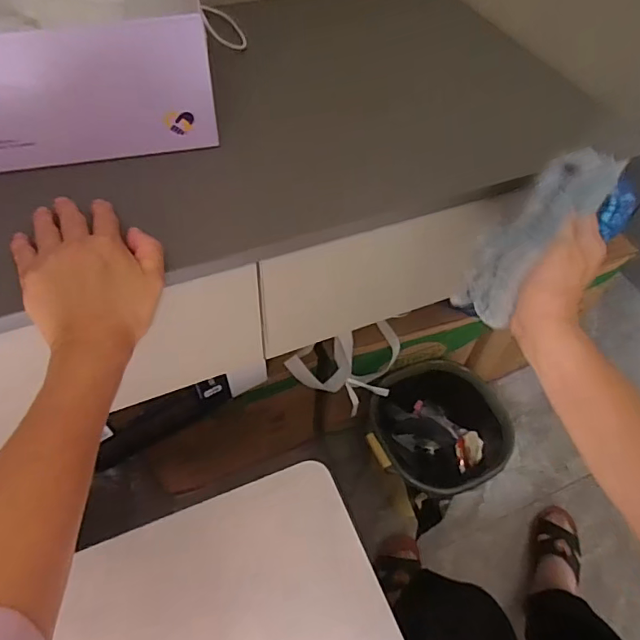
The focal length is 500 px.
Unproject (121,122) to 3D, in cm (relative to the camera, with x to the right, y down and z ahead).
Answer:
(-17.8, -17.7, 44.9)

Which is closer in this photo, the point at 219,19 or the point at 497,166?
the point at 497,166

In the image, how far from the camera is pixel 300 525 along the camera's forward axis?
1.988 feet

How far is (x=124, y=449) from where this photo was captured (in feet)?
2.22

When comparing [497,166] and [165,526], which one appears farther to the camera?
[165,526]

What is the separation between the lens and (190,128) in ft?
1.53

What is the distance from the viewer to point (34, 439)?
0.29 meters

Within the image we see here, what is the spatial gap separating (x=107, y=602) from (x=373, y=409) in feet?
1.65

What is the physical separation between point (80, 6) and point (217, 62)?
14.8 centimetres

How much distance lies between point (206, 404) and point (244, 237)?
0.976 feet

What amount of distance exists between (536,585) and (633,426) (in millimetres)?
767

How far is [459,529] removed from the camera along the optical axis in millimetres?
1030

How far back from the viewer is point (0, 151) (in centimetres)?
43.4

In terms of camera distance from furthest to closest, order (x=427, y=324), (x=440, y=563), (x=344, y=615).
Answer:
(x=440, y=563) → (x=427, y=324) → (x=344, y=615)

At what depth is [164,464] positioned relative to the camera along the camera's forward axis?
88.1 cm

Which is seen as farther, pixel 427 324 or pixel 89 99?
pixel 427 324

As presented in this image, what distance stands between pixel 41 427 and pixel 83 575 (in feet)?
1.13

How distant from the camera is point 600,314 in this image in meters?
1.36

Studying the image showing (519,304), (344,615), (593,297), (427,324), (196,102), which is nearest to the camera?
(519,304)

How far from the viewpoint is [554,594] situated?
906 millimetres

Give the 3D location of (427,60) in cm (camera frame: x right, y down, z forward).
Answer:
(12.9, -31.0, 59.8)

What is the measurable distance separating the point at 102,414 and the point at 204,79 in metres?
0.29

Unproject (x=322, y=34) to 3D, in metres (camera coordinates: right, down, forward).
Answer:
(0.004, -0.369, 0.646)
